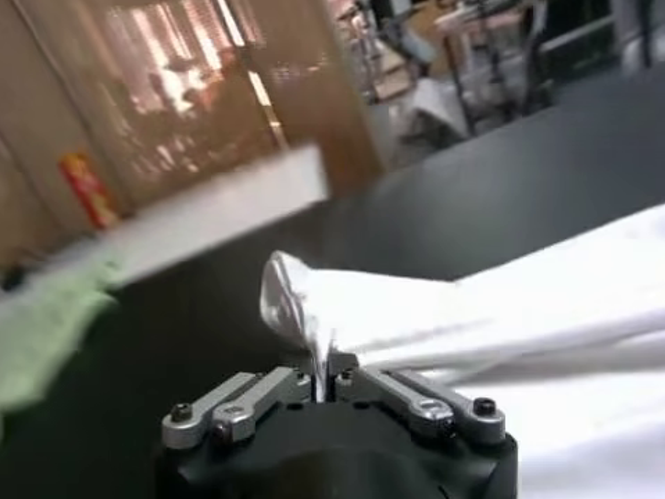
**Question:** depth of the surface at (152, 102) relative to the white T-shirt at pixel (522, 314), how much more
In centimeters, please. Leave out the unit.
**Answer:** 93.6

**Question:** Do you think the surface at (71, 89) or the surface at (249, 316) is closer to the camera?
**Answer:** surface at (249, 316)

**Question:** Could you tell me how far apart the surface at (152, 102) and the white T-shirt at pixel (522, 314) really are (centimeters)? Leave out the unit.
**Answer:** 120.0

**Question:** How far into the scene is the surface at (224, 100), counting from the camera (centimeters)? Leave out the unit.
**Answer:** 123.0

**Question:** How much more depth does the surface at (64, 113) have than the surface at (662, 148) (centimeters)? Leave out the unit.
**Answer:** 81.3

**Question:** What's the range from the camera to the surface at (103, 259) (centimeters)? Leave out the unit.
**Answer:** 85.4

